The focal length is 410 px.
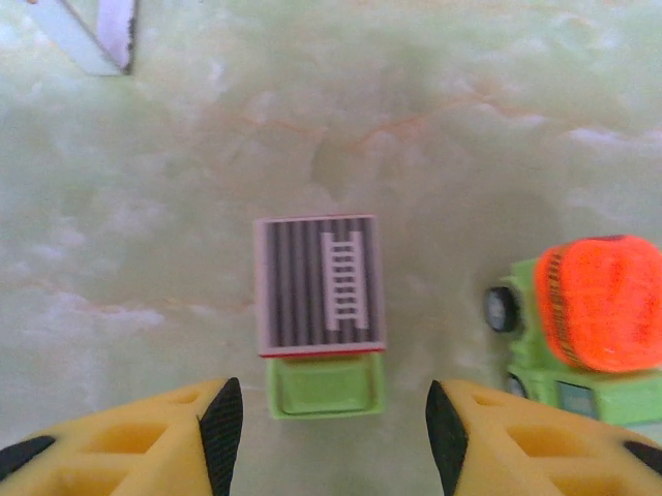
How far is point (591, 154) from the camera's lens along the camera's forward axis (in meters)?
0.13

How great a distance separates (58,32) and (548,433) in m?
0.15

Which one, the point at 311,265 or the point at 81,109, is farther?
the point at 81,109

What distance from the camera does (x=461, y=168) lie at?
127mm

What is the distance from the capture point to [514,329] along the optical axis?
10.9cm

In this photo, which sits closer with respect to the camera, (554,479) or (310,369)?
(554,479)

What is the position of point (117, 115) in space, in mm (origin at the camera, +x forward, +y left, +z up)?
(131, 70, 43)

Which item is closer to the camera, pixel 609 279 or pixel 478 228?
pixel 609 279

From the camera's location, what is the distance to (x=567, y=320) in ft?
0.28

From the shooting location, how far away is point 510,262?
121 millimetres

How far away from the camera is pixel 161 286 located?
121 millimetres

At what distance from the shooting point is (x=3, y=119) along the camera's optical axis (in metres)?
0.13

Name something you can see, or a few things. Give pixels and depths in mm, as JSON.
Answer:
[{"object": "orange-topped car", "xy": [595, 310], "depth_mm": 84}]

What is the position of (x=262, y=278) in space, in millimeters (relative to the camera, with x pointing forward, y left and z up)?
(85, 14, -6)

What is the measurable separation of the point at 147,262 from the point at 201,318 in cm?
2.4

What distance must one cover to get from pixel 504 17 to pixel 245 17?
8.8 centimetres

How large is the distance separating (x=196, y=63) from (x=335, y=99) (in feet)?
0.16

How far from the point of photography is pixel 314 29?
136 millimetres
